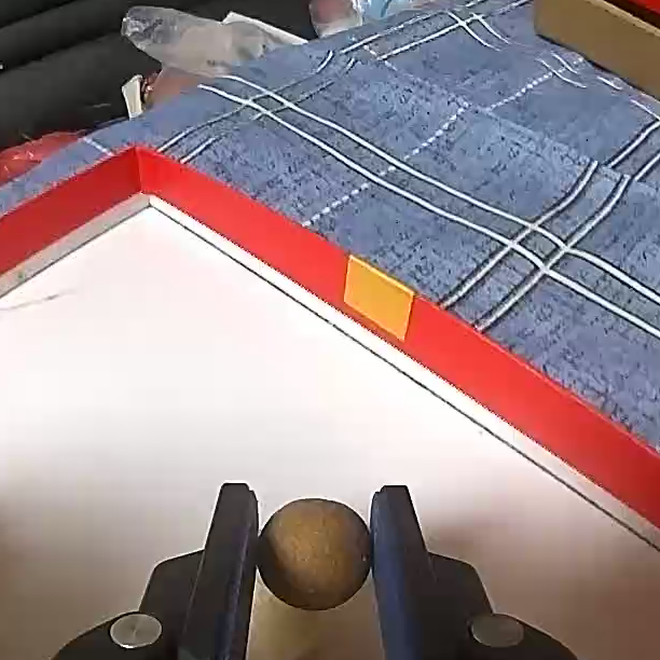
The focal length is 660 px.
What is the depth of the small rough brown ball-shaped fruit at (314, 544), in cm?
12.0
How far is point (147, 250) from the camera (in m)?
0.245
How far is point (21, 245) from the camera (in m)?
0.234
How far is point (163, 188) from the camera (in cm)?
25.3
